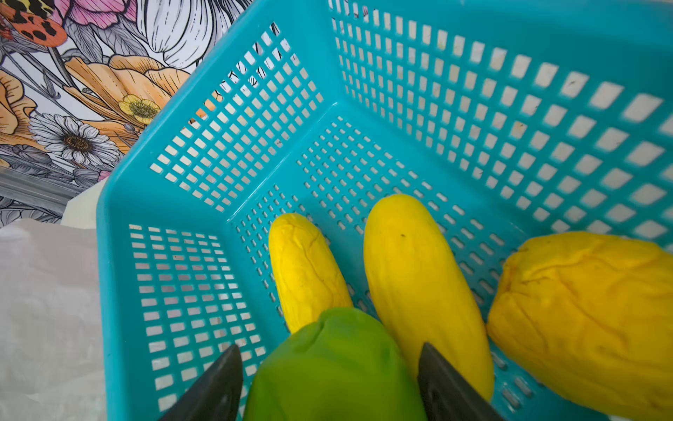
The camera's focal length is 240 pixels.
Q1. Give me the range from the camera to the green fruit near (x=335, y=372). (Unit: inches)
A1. 3

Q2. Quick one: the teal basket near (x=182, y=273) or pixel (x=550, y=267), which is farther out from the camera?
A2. teal basket near (x=182, y=273)

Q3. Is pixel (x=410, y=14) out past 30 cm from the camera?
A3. Nope

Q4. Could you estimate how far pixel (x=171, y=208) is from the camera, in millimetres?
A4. 233

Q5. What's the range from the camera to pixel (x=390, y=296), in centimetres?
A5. 13

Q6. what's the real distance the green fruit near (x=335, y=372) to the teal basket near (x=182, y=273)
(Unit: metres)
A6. 0.17

